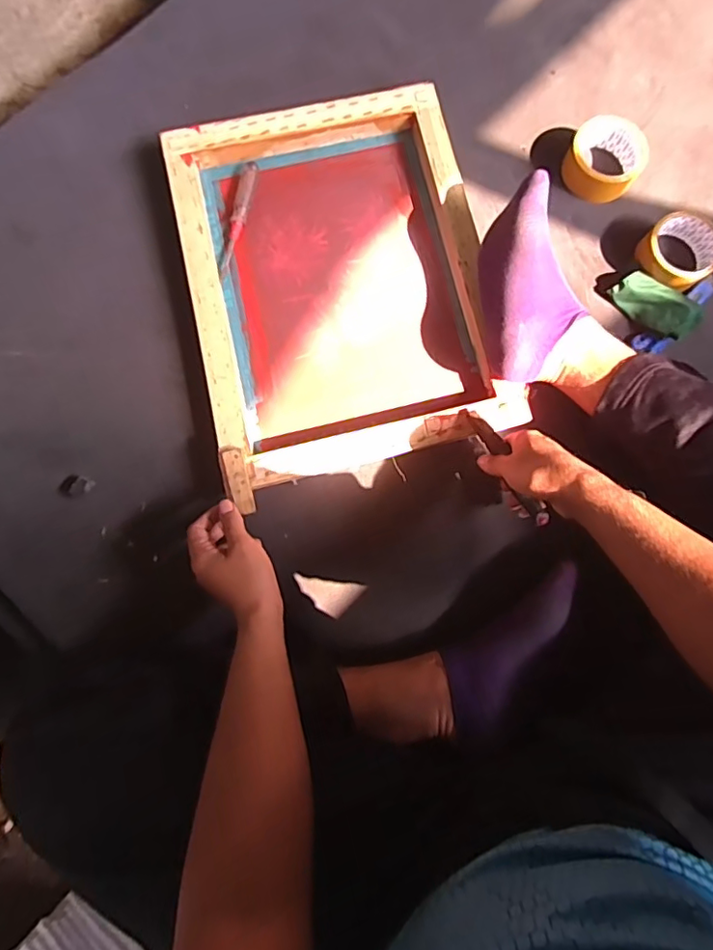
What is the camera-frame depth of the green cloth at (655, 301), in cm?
69.0
